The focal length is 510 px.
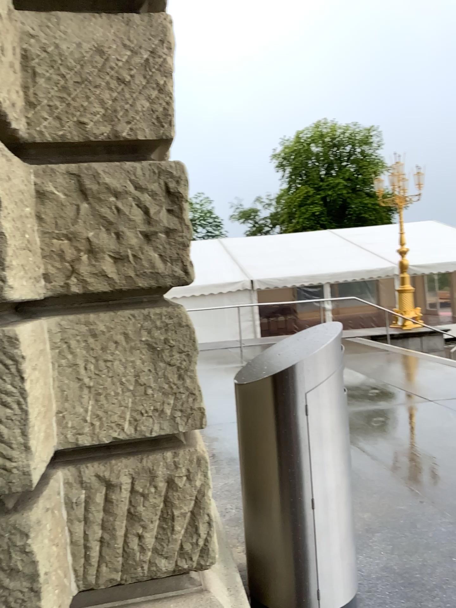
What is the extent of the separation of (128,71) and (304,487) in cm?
171

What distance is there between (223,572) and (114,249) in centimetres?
135

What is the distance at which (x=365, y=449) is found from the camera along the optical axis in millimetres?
4176

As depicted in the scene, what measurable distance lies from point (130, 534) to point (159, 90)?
1.53 m

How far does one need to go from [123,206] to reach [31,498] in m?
0.94

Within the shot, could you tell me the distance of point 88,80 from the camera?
5.54 feet

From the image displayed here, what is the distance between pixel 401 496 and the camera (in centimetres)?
334

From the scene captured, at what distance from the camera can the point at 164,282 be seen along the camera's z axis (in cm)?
177

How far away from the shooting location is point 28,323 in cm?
151

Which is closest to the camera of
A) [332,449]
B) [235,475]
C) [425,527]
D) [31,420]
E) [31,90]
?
[31,420]

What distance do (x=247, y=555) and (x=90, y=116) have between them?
1.95 m

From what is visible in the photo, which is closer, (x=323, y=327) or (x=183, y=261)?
(x=183, y=261)

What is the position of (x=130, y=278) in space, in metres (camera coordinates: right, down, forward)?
(-0.33, -0.08, 1.73)

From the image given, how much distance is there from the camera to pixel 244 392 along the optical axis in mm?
2199

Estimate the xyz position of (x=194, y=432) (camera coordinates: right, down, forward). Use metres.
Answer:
(-0.12, 0.47, 1.82)

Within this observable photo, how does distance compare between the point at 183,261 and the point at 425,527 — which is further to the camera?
the point at 425,527

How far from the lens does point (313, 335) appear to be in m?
2.24

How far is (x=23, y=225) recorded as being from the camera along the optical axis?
157 cm

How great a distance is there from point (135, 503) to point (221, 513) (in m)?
1.77

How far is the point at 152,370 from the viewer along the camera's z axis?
177 centimetres

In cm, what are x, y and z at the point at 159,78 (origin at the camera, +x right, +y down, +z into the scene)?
(-24, -76, 173)

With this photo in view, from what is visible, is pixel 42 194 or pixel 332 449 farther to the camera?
pixel 332 449

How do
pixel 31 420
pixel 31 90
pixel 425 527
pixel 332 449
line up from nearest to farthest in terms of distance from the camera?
pixel 31 420 → pixel 31 90 → pixel 332 449 → pixel 425 527
